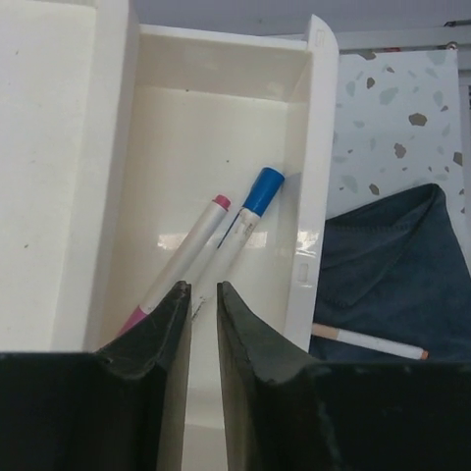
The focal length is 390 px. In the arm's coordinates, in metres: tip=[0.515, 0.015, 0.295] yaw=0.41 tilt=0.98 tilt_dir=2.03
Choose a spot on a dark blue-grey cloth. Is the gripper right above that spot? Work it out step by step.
Dark blue-grey cloth: pixel (395, 284)
Where the gripper would land: (208, 286)
Error right in the picture ≈ 0.176 m
Error up in the picture ≈ 0.000 m
Picture right, in the arm's axes = (cos(yaw), sin(yaw)) = (cos(0.41), sin(0.41)) = (0.917, 0.399)
Picture up, in the arm's axes = (-sin(yaw), cos(yaw)) = (-0.399, 0.917)
Move = error right × picture right + error up × picture up = 0.176 × (0.917, 0.399) + 0.000 × (-0.399, 0.917) = (0.161, 0.070) m
Target = tip + move = (0.515, 0.015) + (0.161, 0.070) = (0.676, 0.085) m
Distance to move = √(0.161² + 0.070²) = 0.176 m
Lined up (within 0.02 m)? 0.176 ≥ 0.02, so no
